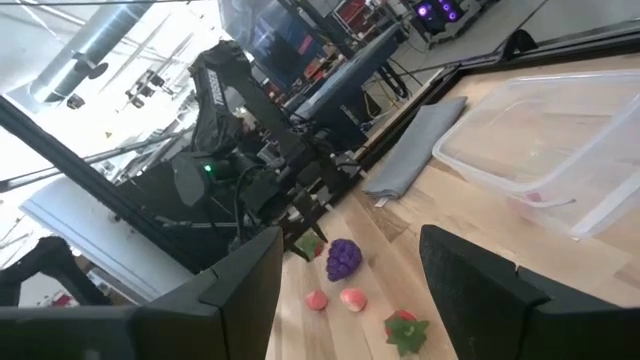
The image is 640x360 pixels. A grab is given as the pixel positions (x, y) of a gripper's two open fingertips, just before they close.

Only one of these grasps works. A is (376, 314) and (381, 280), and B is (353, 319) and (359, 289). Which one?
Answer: B

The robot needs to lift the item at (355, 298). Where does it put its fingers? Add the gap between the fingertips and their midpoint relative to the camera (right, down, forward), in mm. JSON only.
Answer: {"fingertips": [[351, 326], [360, 284]], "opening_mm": 62, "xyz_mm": [45, 157, 417]}

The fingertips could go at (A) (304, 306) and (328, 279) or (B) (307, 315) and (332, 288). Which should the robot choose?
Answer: B

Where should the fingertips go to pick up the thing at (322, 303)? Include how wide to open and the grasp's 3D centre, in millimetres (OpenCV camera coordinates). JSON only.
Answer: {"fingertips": [[312, 315], [329, 291]], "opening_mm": 41, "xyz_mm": [-1, 179, 480]}

